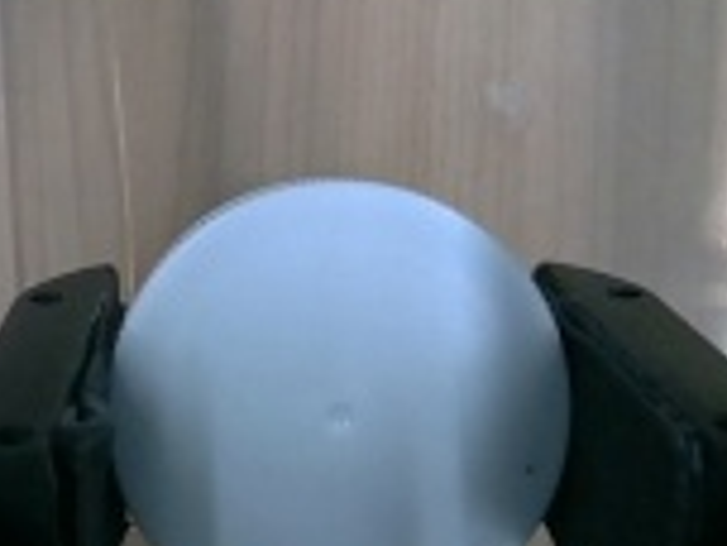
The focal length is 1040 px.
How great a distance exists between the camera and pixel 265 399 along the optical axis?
0.09 meters

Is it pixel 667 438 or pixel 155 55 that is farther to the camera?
pixel 155 55

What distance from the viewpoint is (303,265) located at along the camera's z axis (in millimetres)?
88

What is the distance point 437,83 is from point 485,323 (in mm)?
60

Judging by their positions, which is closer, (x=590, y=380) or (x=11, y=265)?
(x=590, y=380)

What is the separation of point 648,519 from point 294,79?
0.08 metres

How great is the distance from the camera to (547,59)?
0.469 ft

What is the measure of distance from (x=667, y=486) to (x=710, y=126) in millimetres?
82

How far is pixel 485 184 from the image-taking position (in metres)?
0.14

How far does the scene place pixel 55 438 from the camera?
0.238 feet

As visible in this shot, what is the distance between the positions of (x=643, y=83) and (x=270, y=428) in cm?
8.3

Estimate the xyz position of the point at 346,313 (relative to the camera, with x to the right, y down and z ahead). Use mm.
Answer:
(-2, 3, 88)

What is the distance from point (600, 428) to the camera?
0.09m

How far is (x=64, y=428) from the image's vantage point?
7.4 centimetres

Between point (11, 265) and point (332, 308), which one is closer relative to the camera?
point (332, 308)

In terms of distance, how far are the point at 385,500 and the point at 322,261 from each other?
2.1cm

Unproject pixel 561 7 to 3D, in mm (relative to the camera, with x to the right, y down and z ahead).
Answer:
(26, -35, 142)

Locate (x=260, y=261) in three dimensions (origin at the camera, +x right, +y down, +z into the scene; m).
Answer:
(-0.009, -0.001, 0.088)

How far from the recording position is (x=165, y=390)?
86 millimetres

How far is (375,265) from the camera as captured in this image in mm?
89

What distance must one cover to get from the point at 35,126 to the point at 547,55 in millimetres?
70
